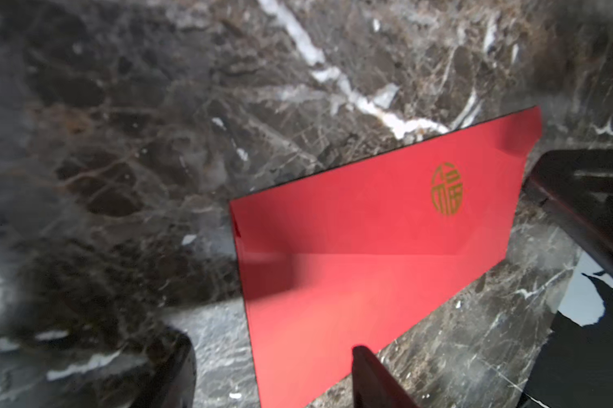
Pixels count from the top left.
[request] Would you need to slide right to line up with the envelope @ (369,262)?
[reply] Yes.
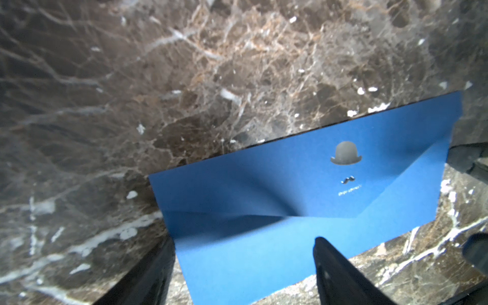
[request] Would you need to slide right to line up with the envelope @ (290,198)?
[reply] Yes.
